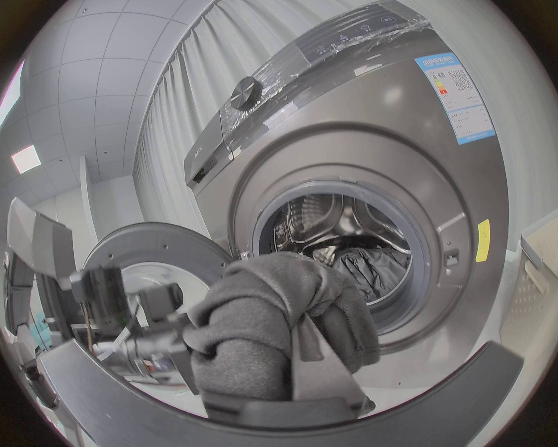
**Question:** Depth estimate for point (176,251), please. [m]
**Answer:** That's 0.28 metres.

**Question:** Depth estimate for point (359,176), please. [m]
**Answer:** That's 0.17 metres.

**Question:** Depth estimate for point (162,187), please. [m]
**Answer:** That's 1.75 metres.

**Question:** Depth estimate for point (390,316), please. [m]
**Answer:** That's 0.20 metres.

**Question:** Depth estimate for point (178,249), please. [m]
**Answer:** That's 0.28 metres.

